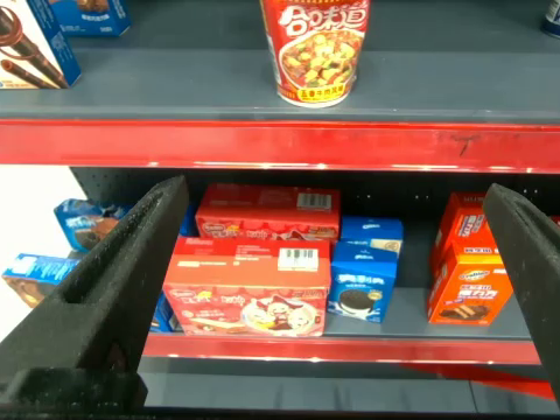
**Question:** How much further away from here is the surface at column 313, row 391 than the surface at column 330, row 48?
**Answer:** 65.2 cm.

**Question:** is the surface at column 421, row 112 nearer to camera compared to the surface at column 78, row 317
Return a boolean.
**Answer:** False

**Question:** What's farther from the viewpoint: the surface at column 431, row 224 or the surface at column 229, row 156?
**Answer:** The surface at column 431, row 224.

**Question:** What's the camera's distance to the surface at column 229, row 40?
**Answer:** 42.3 cm.

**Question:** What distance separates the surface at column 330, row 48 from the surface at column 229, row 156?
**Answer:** 12.1 cm.

